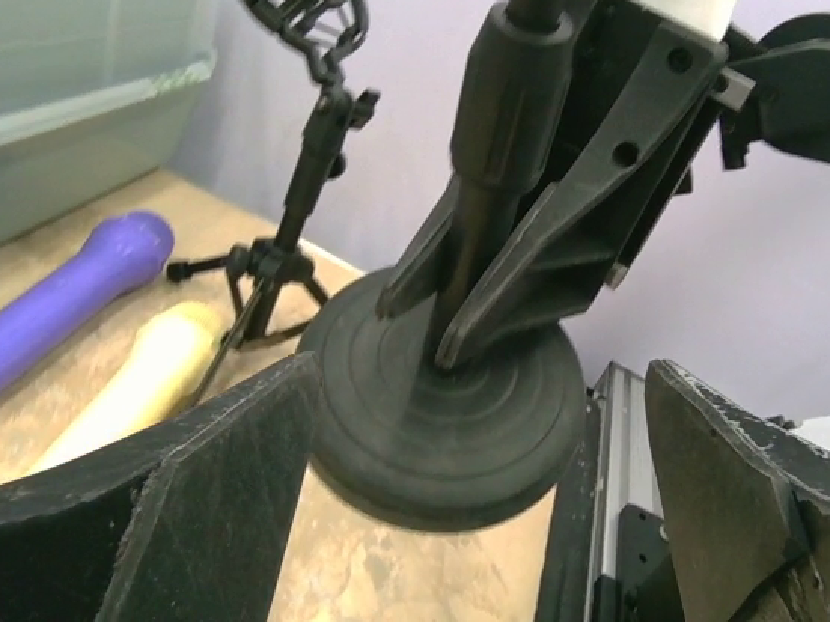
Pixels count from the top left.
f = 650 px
**To make the centring error on the cream plastic microphone worse, should the camera be rotated left or right?**
right

**Stitching this image onto the left end of a panorama, would the cream plastic microphone sit nearer the stitch line than the far edge?**
no

